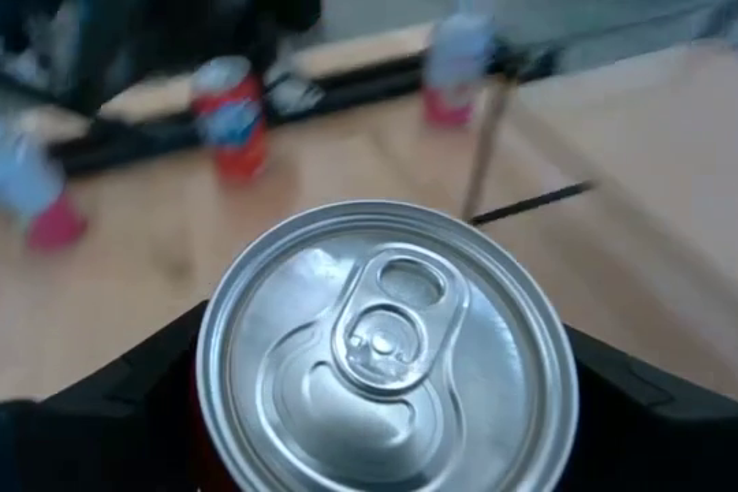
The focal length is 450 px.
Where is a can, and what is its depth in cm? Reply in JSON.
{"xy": [388, 380], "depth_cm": 6.0}
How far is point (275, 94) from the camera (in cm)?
58.9
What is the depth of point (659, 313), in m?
0.374
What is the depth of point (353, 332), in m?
0.065
